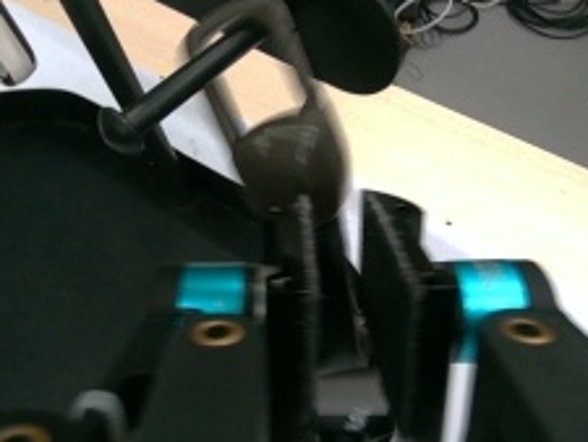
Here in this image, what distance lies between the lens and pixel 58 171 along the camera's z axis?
1.051 ft

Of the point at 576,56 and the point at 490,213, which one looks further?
the point at 576,56

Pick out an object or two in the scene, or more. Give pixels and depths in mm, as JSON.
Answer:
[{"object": "black peg", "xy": [179, 87], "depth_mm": 92}]

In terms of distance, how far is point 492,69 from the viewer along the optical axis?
1218 millimetres

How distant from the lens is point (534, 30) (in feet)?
4.15

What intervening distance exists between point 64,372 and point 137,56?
0.741ft

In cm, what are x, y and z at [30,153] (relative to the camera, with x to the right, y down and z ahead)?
(-15.5, -4.0, 32.9)

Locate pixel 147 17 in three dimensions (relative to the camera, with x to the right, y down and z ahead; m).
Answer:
(-0.108, -0.150, 0.413)

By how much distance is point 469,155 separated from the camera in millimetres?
333

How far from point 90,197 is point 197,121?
0.08 meters

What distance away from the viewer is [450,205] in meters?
0.32

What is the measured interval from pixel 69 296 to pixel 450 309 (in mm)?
243

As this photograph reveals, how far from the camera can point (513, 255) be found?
0.30 m

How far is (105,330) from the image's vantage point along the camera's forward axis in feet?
0.88

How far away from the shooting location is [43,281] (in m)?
0.28

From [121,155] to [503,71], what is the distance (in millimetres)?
1078

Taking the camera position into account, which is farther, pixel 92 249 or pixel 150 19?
pixel 150 19
